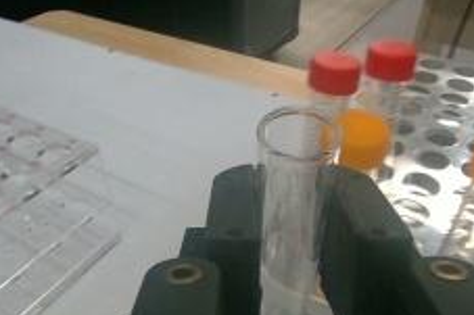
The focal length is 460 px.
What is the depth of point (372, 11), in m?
2.645
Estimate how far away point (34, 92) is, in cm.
42.5
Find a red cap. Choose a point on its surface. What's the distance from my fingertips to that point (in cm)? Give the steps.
Where the fingertips would meet: pixel (292, 234), depth ≈ 11.2 cm
Red cap: pixel (335, 67), depth ≈ 17.7 cm
Ahead = object depth - fingertip depth = 17.7 - 11.2 = 6.5 cm
Right of the fingertips ≈ 2.2 cm
Down from the fingertips ≈ -6.1 cm
Straight-line distance = √(ahead² + right² + down²) = √(6.5² + 2.2² + (-6.1)²) = 9.2 cm
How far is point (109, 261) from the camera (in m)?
0.276
